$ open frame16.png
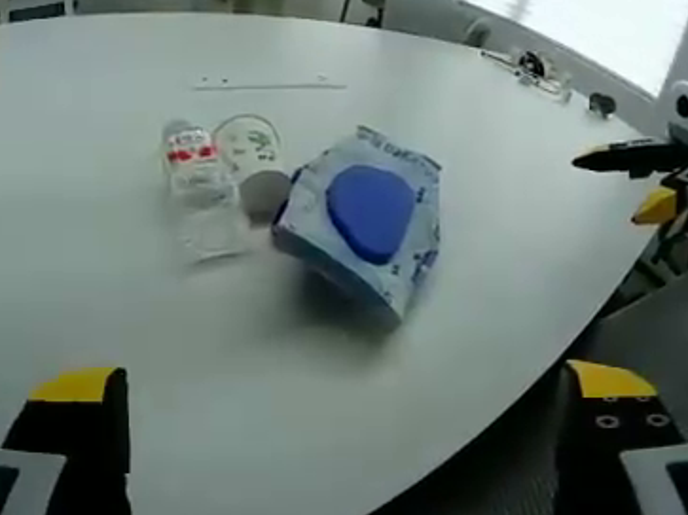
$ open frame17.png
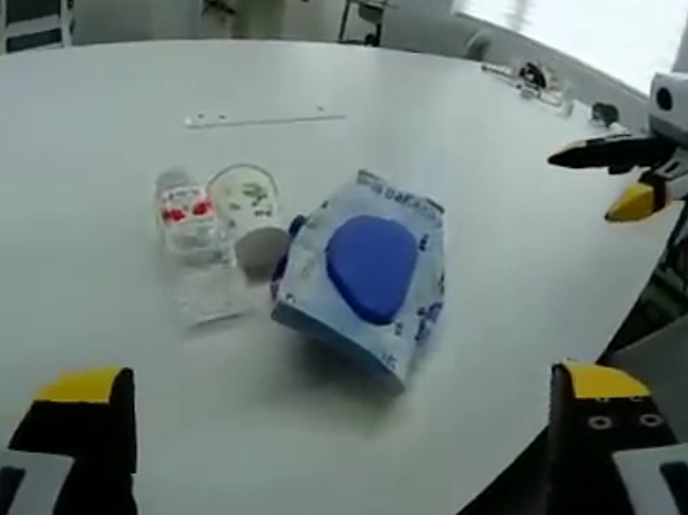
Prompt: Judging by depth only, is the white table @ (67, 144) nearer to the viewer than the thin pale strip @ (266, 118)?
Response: yes

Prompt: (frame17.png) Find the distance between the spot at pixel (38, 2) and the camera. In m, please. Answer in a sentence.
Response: I'd estimate 1.412m.

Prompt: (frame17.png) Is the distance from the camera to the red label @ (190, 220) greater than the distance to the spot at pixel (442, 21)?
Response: no

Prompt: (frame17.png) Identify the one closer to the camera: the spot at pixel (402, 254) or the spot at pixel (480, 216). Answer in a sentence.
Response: That would be the spot at pixel (402, 254).

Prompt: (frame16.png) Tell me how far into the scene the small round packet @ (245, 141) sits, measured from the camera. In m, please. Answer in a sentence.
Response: The camera is 0.348m from the small round packet @ (245, 141).

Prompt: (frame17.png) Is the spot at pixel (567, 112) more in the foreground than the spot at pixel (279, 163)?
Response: no

